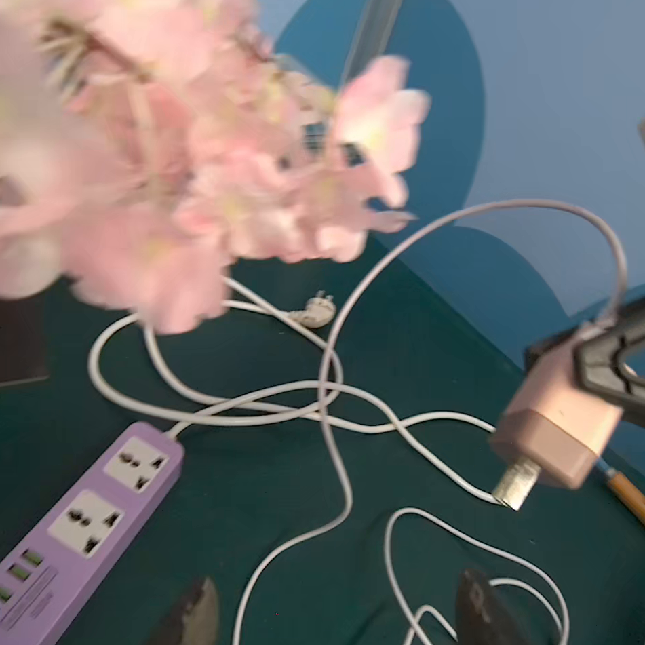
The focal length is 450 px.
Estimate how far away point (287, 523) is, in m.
0.38
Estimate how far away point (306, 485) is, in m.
0.40
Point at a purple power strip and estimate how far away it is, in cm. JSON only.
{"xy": [11, 620], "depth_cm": 25.3}
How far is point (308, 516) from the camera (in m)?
0.39
